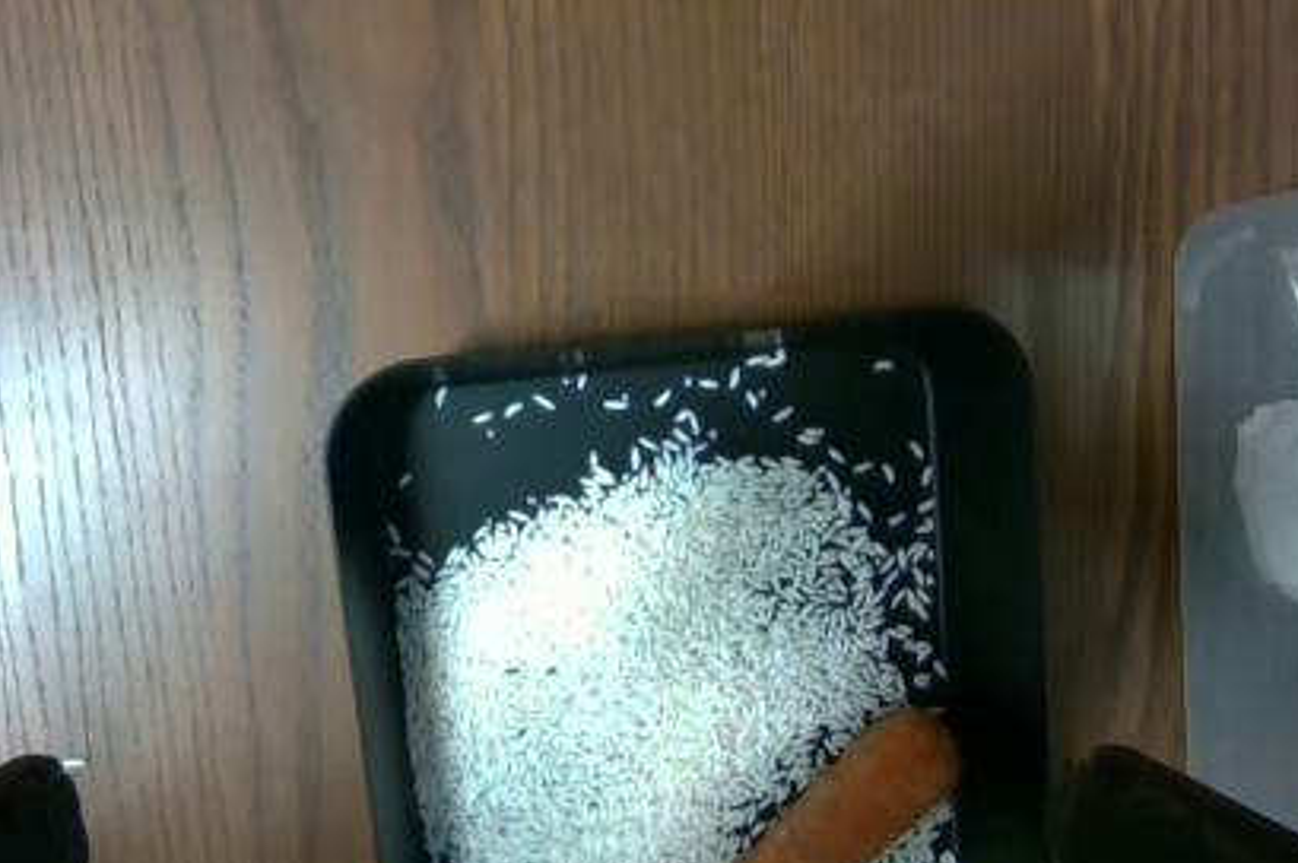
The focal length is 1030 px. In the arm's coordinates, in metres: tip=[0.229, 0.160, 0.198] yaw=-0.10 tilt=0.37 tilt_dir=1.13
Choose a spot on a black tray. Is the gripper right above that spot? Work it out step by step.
Black tray: pixel (947, 398)
Going straight down, the gripper lands at: (466, 485)
Gap right in the image ≈ 0.142 m
Gap up in the image ≈ 0.027 m
Image right, in the arm's axes = (cos(yaw), sin(yaw)) = (cos(-0.10), sin(-0.10)) = (0.995, -0.100)
Image up, in the arm's axes = (-sin(yaw), cos(yaw)) = (0.100, 0.995)
Move = gap right * image right + gap up * image up = 0.142 * (0.995, -0.100) + 0.027 * (0.100, 0.995) = (0.144, 0.013) m
Goal = tip + move = (0.229, 0.160) + (0.144, 0.013) = (0.373, 0.173) m
Distance to move = sqrt(0.144^2 + 0.013^2) = 0.145 m
Lined up (within 0.02 m)? 0.145 >= 0.02, so no
